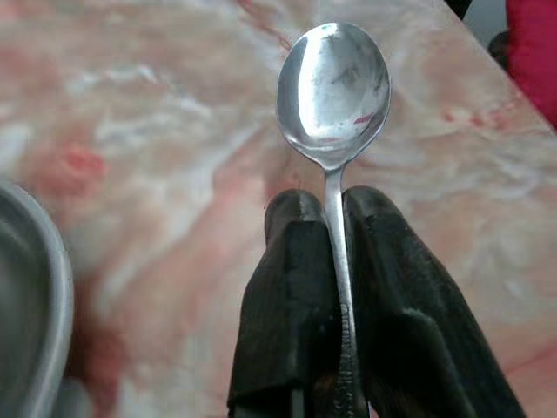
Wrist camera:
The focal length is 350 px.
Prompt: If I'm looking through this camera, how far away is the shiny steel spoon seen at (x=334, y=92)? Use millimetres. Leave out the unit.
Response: 121

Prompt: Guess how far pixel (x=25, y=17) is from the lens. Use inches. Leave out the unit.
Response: 12.1

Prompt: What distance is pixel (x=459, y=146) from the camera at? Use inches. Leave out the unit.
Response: 9.3

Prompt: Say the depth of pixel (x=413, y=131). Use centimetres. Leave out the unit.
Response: 24.2

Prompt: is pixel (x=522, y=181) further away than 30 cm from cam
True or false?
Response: false

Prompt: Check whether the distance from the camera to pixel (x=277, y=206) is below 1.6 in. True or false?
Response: false

